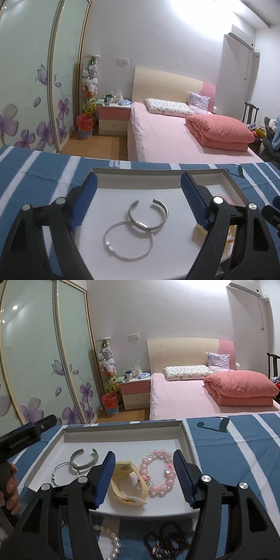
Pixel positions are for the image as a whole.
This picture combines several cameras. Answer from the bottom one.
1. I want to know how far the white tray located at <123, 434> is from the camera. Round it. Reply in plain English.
Maybe 1 ft.
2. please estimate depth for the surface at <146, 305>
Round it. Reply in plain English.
Roughly 5 ft from the viewpoint.
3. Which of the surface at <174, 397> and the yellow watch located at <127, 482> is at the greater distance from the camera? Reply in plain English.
It's the surface at <174, 397>.
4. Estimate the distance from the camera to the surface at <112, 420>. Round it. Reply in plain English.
Depth: 6 ft.
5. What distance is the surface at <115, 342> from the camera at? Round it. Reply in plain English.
6 ft.
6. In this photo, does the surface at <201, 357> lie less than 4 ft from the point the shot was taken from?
No.
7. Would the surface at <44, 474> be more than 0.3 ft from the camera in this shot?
Yes.
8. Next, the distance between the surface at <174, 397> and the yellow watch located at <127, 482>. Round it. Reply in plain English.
That's roughly 4 ft.
